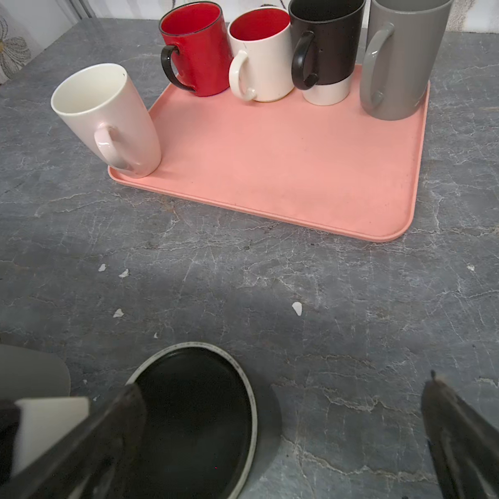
In the horizontal range covered by the white mug located at <83, 101> and the thick white loop handle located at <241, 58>, is the thick white loop handle at the right or left end? -> Right.
Is the x-value of the black mug located at <313, 37> larger than that of the white mug located at <83, 101> in the image? -> Yes.
Taking image rows numbered from the bottom, is the row of the grey mug located at <405, 23> minus the row of the white mug located at <83, 101> positive or negative? -> Positive.
From the camera's spot, on which side of the thick white loop handle should I tell someone to look for the grey mug located at <405, 23>, left or right? -> Right.
To correct an aim that landed on the black mug located at <313, 37> when the grey mug located at <405, 23> was the target, which way in the image should it move, left or right? -> Right.
